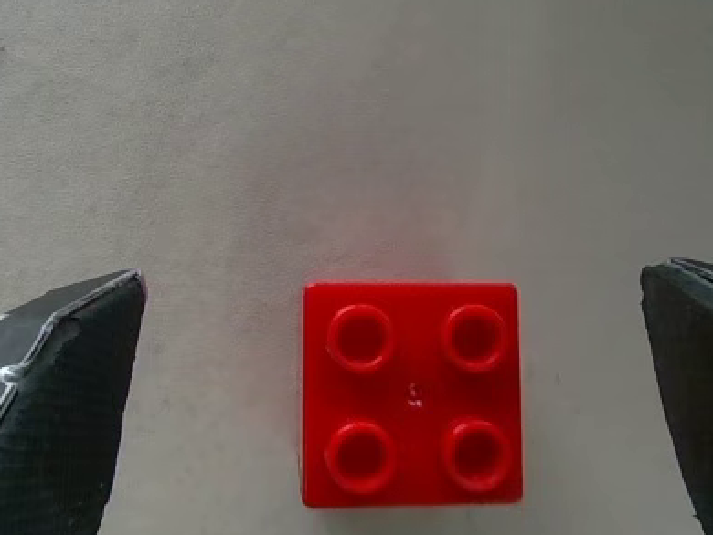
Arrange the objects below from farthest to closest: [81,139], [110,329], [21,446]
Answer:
1. [81,139]
2. [110,329]
3. [21,446]

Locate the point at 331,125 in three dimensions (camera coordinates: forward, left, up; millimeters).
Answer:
(138, 5, 28)

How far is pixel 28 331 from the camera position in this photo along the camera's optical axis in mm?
74

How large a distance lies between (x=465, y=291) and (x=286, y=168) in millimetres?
45

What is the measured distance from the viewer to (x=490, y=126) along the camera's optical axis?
0.142 metres

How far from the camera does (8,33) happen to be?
0.430 feet

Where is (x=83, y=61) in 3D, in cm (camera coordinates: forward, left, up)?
(13.2, 5.2, 3.9)

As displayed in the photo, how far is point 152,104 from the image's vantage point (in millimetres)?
133

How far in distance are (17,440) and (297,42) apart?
0.097 metres

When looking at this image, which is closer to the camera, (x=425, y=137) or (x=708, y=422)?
(x=708, y=422)

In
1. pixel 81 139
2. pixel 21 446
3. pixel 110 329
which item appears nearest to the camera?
pixel 21 446

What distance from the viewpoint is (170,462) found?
5.01 inches

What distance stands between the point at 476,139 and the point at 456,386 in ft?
0.178

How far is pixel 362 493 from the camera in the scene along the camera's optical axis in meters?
0.105

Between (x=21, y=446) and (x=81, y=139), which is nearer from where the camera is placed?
(x=21, y=446)

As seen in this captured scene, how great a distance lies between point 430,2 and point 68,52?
72 millimetres

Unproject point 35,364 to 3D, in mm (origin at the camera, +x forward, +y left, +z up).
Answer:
(70, 31, -9)

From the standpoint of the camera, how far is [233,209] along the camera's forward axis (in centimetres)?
13.3

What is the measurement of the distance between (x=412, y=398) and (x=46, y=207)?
7.4 centimetres

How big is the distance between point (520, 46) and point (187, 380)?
3.64 inches

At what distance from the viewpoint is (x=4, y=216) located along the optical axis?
12.8 cm

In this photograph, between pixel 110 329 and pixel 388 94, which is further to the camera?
pixel 388 94

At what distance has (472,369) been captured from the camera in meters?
0.108
